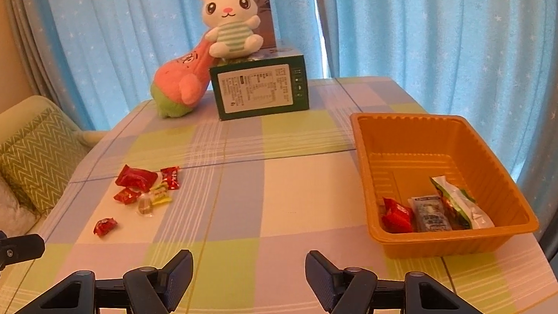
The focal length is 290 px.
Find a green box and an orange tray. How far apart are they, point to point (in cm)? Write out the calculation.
Green box: at (263, 83), depth ≈ 59.2 cm
Orange tray: at (400, 149), depth ≈ 43.8 cm
Offset across the image ≈ 27.3 cm
Depth offset = 59.2 − 43.8 = 15.4 cm
Straight-line distance = √(offset across the image² + depth offset²) = √(27.3² + 15.4²) = 31.3 cm
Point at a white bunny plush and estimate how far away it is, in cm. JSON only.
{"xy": [229, 13], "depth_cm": 53.5}
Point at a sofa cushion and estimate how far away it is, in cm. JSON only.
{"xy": [39, 159], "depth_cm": 100.4}
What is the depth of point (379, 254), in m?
0.305
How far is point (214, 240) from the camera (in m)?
0.368
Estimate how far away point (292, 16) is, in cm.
72.6
